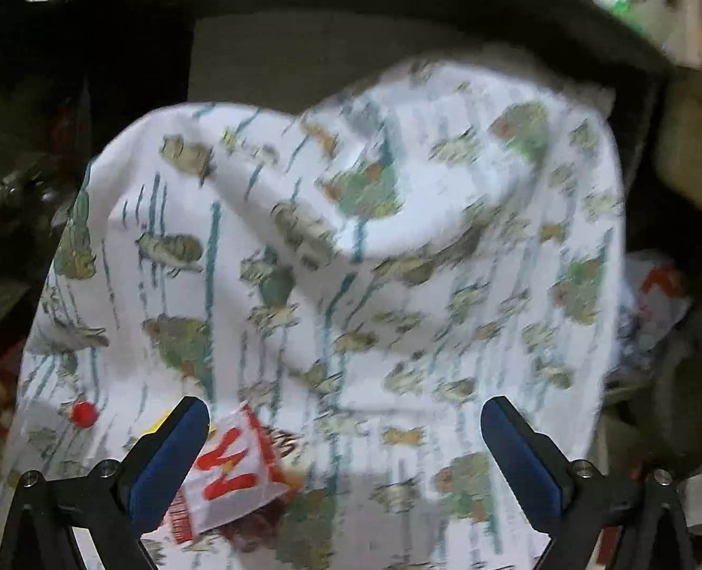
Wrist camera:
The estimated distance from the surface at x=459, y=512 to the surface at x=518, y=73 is 47.0 centimeters.
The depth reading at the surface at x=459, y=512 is 22.9 centimeters.
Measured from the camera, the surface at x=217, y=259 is 19.9 centimeters away.
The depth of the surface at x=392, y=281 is 22.0 centimeters.
